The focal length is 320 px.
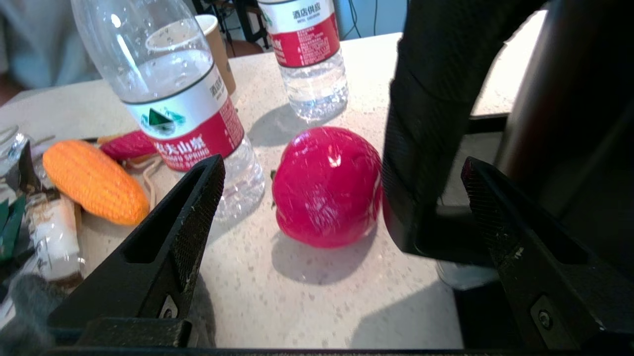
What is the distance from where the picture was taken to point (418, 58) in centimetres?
8.3

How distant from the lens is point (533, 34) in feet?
1.17

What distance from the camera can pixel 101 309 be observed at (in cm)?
6.3

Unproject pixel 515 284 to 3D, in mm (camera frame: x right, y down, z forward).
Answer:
(55, 28, 88)

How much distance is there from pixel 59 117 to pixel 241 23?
0.60 m

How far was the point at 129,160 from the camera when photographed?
1.109 feet

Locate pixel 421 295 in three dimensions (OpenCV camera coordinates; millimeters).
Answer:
(64, 70, 196)

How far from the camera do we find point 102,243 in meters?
0.28

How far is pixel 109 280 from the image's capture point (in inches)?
2.73

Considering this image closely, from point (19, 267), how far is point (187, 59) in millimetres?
240

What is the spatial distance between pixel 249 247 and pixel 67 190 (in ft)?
0.59

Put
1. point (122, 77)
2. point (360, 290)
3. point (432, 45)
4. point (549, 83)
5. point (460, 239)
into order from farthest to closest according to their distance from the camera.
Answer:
point (360, 290) > point (122, 77) > point (460, 239) > point (549, 83) > point (432, 45)

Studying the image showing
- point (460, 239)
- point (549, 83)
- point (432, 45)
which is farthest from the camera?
point (460, 239)

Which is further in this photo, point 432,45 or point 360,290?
point 360,290

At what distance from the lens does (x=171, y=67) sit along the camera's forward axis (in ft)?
0.59

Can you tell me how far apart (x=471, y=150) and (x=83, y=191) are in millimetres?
328

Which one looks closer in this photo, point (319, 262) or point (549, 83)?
point (549, 83)

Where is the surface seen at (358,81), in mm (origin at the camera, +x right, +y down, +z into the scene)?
(49, -118, 379)

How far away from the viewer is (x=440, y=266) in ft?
0.60

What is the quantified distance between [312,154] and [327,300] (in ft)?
0.31

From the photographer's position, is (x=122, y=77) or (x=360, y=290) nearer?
(x=122, y=77)

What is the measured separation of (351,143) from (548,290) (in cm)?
13.9

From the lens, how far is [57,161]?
0.948 feet
